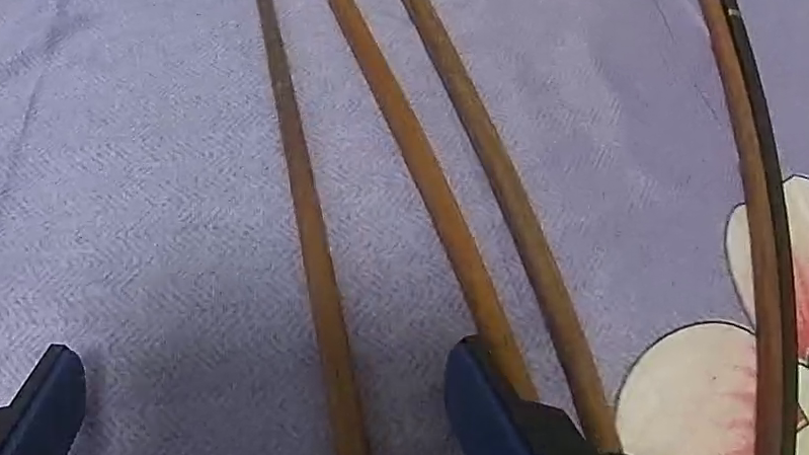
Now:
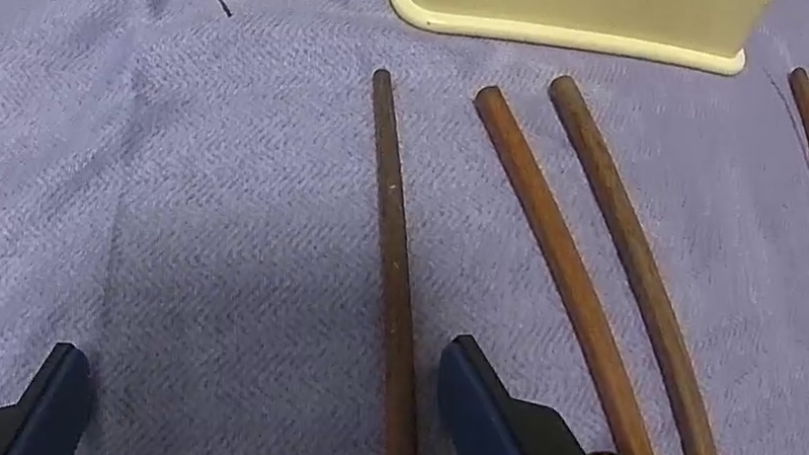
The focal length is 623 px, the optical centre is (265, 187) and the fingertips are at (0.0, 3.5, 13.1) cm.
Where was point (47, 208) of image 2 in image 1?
out of view
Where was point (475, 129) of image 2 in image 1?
[325, 15]
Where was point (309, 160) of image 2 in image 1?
[184, 43]
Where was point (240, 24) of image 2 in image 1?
out of view
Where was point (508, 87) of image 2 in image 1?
out of view
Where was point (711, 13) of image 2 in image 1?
out of view
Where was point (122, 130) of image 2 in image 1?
[45, 34]
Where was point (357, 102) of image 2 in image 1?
[230, 6]
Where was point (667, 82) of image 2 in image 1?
out of view
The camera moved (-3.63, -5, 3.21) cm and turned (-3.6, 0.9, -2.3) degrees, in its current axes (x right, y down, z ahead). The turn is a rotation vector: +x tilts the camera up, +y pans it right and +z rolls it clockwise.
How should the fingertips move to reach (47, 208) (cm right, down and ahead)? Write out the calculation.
Same point in image 1: out of view, so can't triangulate
Depth by eye ≈ 14.2 cm
Right of the camera ≈ -5.2 cm
Down from the camera ≈ 0.5 cm
From the fingertips = (right, down, depth) - fingertips = (-5.2, 0.5, 14.2) - (0.0, 3.5, 13.1) = (-5.2, -3.0, 1.1) cm
If I closed now, would that point be between the fingertips? no
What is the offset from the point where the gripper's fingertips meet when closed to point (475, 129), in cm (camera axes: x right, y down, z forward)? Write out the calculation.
Same point in image 1: (325, 15)
Lens distortion: small
Corrected for the turn = (325, 15) rotated by (3.6, -0.9, 2.3) degrees = (324, -25)
Disparity in y = -25 - 129 = -154 px
Pixels from centre = -25 - 187 = -212 px
Depth = (focal length · move down - pixels from centre · move ahead) / disparity = (623 · (-5) - (-212) · 3.21) / (-154) = (-3115 - (-680.52)) / (-154) = -2434.48 / (-154) = 15.8 cm
Right of the camera ≈ 5.6 cm
Down from the camera ≈ -1.6 cm
From the fingertips = (right, down, depth) - fingertips = (5.6, -1.6, 15.8) - (0.0, 3.5, 13.1) = (5.6, -5.1, 2.7) cm
If I closed now, would that point be between the fingertips? no
